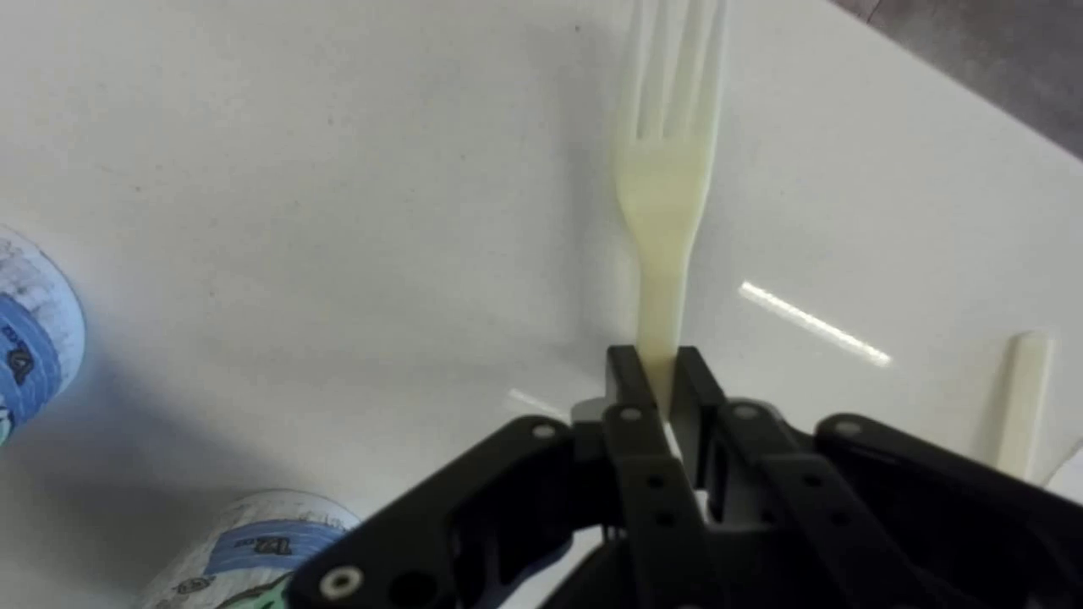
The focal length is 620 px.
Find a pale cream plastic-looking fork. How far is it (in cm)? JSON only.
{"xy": [665, 202], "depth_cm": 15.1}
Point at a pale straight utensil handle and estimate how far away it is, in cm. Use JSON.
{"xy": [1025, 401], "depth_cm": 18.9}
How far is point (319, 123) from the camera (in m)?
0.16
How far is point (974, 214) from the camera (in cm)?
17.2
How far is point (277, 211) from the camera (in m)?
0.17
